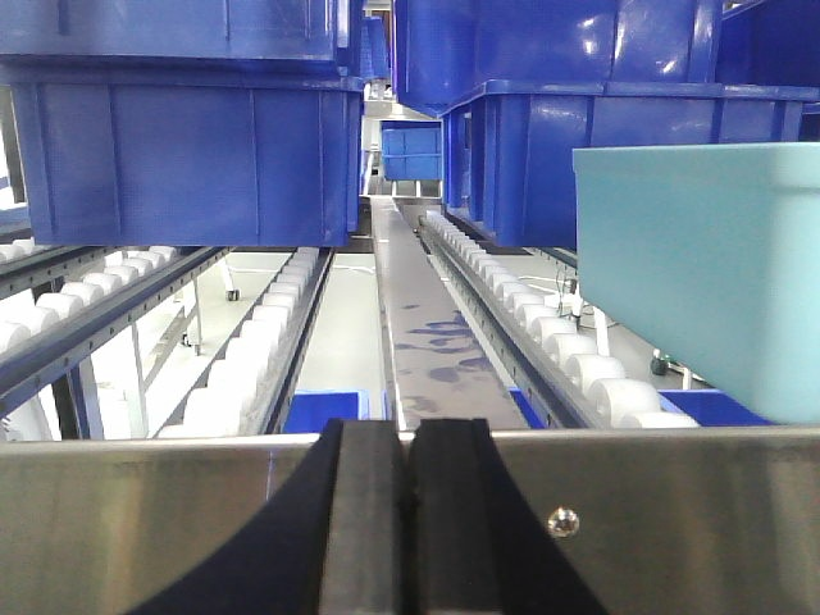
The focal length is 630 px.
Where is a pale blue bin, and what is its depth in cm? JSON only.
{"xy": [706, 282], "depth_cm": 29.3}
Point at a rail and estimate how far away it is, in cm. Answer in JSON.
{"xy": [155, 513], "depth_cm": 17.7}
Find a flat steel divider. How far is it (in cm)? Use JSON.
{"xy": [422, 319], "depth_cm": 36.3}
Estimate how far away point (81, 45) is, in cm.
54.6
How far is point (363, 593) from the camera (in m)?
0.07
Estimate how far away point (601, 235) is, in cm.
42.5
